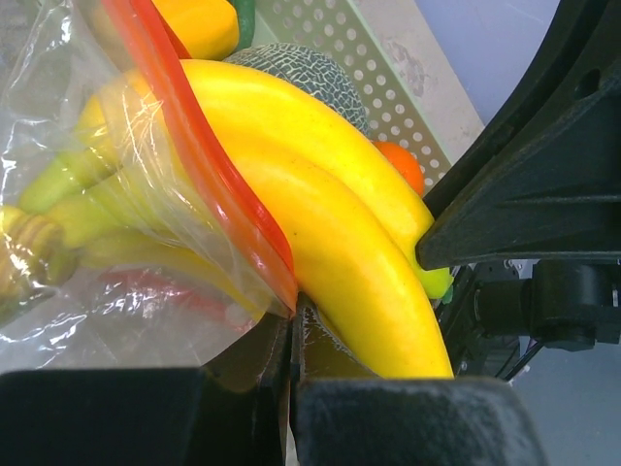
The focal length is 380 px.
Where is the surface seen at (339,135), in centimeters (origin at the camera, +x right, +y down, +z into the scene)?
(0.8, -3.5, 13.0)

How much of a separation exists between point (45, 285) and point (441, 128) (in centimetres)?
48.0

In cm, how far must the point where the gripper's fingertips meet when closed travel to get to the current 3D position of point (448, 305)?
32.7

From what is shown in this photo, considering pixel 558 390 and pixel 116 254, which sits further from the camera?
pixel 558 390

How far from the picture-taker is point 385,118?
13.64 inches

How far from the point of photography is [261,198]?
0.376 ft

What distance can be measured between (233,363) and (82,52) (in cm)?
9.6

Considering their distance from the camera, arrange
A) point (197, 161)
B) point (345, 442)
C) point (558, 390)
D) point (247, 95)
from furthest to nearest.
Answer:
point (558, 390) > point (247, 95) > point (197, 161) > point (345, 442)

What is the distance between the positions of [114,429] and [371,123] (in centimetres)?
35.8

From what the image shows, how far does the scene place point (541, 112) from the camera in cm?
12.5

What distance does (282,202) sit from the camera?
115 mm

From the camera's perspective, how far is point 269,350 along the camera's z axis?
8.7 centimetres

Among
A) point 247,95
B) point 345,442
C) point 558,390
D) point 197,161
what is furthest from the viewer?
point 558,390

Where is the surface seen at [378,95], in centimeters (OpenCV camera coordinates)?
(5.7, -12.6, 33.6)

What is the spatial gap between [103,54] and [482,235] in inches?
5.60

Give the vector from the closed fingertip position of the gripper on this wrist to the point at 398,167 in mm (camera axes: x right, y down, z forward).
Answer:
(76, -81, 161)

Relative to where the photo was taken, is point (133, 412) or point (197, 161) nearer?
point (133, 412)

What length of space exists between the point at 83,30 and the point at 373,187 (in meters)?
0.10

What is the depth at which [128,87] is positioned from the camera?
10.4 cm

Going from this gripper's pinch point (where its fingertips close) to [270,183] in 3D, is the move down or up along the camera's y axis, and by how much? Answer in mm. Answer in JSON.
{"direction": "up", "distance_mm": 41}

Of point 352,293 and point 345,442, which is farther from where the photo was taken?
point 352,293

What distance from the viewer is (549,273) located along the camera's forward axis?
1.197 ft

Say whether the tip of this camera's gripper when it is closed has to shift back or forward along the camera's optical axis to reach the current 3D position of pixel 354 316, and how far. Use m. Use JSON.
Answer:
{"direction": "back", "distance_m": 0.027}

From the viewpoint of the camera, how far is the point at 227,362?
7.9 cm

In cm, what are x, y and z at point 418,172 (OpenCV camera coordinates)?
(8.8, -5.5, 32.3)

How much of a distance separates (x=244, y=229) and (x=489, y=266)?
449 millimetres

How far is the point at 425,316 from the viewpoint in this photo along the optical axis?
0.12m
